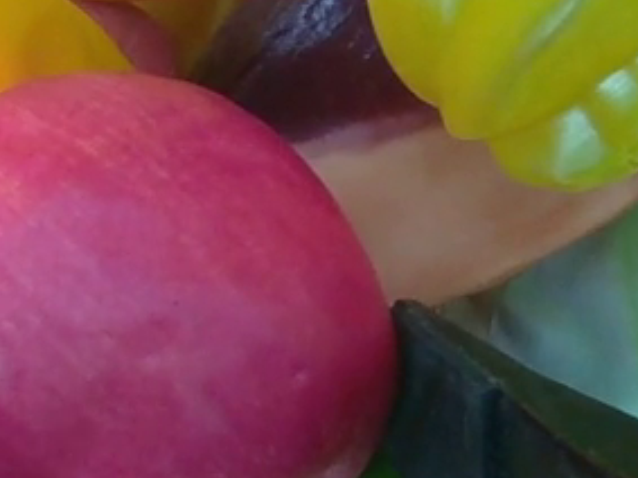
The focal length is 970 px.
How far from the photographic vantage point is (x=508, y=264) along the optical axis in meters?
0.17

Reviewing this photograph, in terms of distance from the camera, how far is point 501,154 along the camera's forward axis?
0.14 meters

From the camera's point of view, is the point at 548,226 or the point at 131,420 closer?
the point at 131,420

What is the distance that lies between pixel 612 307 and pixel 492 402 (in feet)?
0.29

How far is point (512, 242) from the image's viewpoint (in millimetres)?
171

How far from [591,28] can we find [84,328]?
0.228ft

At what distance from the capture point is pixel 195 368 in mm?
108

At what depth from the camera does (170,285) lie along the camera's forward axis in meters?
0.11

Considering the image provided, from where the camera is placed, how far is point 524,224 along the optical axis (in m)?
0.17

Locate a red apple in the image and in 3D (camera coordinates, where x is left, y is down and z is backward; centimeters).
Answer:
[100,357], at (2.4, 1.3, -10.6)

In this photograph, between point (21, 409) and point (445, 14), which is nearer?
point (21, 409)

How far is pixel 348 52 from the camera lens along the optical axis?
166 millimetres

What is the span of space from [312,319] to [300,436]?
0.01m

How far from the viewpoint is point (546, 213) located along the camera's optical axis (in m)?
0.17

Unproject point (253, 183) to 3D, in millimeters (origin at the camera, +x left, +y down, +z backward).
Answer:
(8, -7, -119)

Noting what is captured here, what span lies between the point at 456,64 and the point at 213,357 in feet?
0.17

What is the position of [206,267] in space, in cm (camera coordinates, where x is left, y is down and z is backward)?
(1.3, 0.3, -11.1)
